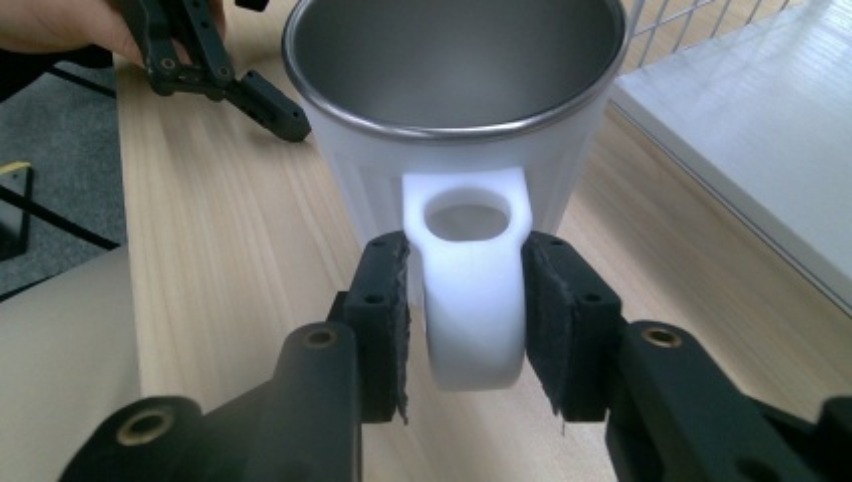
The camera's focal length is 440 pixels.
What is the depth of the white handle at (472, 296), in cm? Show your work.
Physical size ≈ 4.3 cm
Endpoints: (465, 174), (478, 388)
Apparent size = √((478 − 465)² + (388 − 174)²) = 214 px
Depth = focal length × physical size ÷ apparent size = 440 × 4.3 ÷ 214 = 8.8 cm
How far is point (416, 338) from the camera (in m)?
0.17
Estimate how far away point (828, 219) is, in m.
0.17
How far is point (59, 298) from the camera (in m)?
0.29
